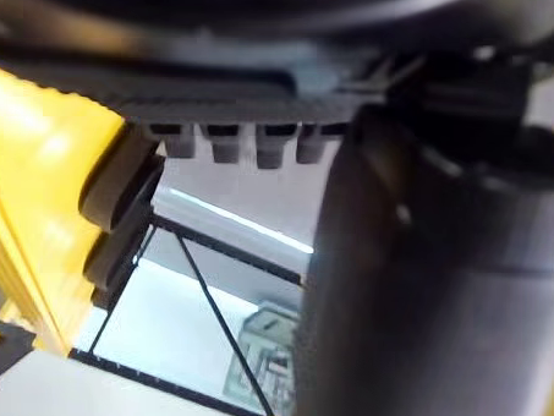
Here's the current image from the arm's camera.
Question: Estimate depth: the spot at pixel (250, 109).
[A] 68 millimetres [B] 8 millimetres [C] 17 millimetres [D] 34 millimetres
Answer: [A]

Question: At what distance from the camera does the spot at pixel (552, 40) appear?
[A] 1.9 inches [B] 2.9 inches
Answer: [A]

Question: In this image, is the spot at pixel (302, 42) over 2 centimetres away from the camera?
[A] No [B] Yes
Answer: [B]

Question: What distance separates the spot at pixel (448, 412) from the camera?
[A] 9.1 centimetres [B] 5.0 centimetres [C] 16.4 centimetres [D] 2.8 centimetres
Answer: [B]

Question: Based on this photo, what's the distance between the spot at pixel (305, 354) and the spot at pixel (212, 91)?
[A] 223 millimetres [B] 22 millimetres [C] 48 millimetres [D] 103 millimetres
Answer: [C]

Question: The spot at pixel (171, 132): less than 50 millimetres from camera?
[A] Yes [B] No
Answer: [B]

